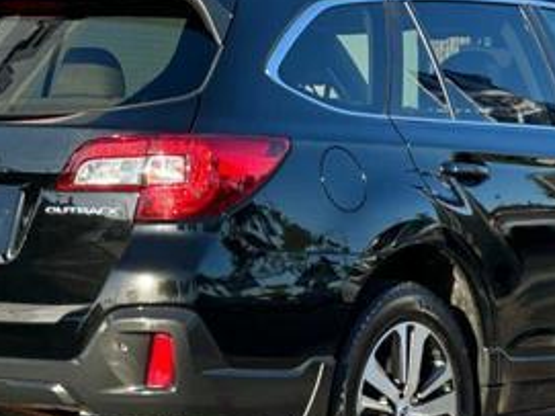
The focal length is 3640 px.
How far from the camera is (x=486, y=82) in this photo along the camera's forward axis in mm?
11782

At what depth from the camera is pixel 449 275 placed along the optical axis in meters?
11.3

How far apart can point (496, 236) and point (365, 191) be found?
33.7 inches

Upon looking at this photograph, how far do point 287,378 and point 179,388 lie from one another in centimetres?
44

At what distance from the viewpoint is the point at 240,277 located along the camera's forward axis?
10.0 m

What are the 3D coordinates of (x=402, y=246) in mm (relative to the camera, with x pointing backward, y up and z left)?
(-10718, -115, -368)

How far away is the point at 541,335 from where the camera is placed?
11667mm

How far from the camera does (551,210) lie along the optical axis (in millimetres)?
11717

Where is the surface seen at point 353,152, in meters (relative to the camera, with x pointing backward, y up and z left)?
(-10.63, 0.16, -0.22)

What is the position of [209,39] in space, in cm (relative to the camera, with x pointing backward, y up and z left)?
(-1048, 48, 19)

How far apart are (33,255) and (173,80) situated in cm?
66

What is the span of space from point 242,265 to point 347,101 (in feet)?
3.31

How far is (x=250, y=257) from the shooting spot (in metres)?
10.1

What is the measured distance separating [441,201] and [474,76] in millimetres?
849

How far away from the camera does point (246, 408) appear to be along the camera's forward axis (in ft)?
33.2

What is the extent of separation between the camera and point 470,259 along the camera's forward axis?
1117 cm

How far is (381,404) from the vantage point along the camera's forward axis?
10.8 m

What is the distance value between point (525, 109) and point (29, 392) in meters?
2.53
